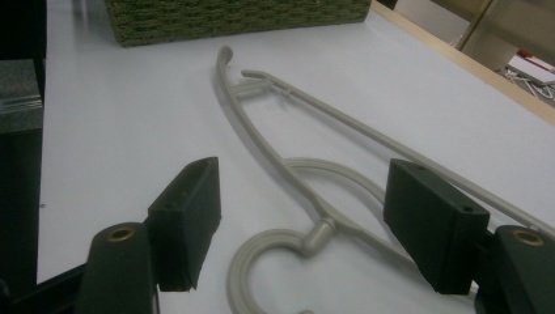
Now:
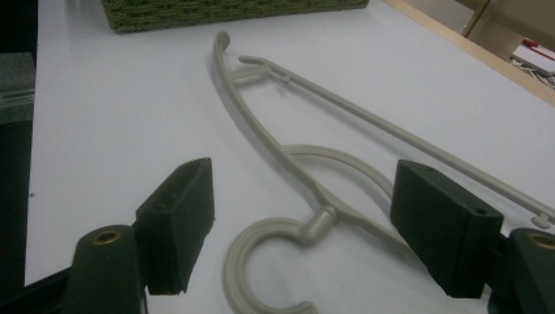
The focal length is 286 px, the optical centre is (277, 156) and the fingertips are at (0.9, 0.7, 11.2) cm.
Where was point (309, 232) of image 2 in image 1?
[310, 243]
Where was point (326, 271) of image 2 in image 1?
[326, 281]
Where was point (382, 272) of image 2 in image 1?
[379, 283]
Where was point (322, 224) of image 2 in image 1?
[322, 235]
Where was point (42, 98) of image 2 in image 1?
[51, 109]
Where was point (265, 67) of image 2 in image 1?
[266, 81]
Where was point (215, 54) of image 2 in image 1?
[218, 67]
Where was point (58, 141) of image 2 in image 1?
[66, 152]
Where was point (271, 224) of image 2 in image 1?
[273, 235]
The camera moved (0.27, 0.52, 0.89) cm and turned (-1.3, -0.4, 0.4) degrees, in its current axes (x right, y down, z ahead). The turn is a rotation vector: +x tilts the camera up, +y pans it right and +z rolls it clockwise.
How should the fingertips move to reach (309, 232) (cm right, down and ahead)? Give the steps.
In image 1: (310, 243)
Lens distortion: small
With the camera's turn undone = (310, 243) rotated by (1.3, 0.4, -0.4) degrees = (312, 236)
Parallax in y = 236 - 232 = 4 px, too small to triangulate
Depth ≈ 18.4 cm
Right of the camera = (x - centre x) * depth / focal length = (309 - 277) * 18.4 / 286 = 2.1 cm
Down from the camera = (y - centre y) * depth / focal length = (232 - 156) * 18.4 / 286 = 4.9 cm
From the fingertips = (right, down, depth) - fingertips = (2.1, 4.9, 18.4) - (0.9, 0.7, 11.2) = (1.2, 4.2, 7.2) cm
Between the fingers? no
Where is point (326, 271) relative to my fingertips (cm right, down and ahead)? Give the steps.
In image 1: (326, 281)
Lens distortion: small
With the camera's turn undone = (326, 281) rotated by (1.3, 0.4, -0.4) degrees = (328, 273)
Parallax in x = 328 - 326 = 2 px, too small to triangulate
Depth ≈ 17.5 cm
Right of the camera = (x - centre x) * depth / focal length = (326 - 277) * 17.5 / 286 = 3.0 cm
Down from the camera = (y - centre y) * depth / focal length = (271 - 156) * 17.5 / 286 = 7.0 cm
From the fingertips = (right, down, depth) - fingertips = (3.0, 7.0, 17.5) - (0.9, 0.7, 11.2) = (2.1, 6.3, 6.3) cm
Between the fingers? no
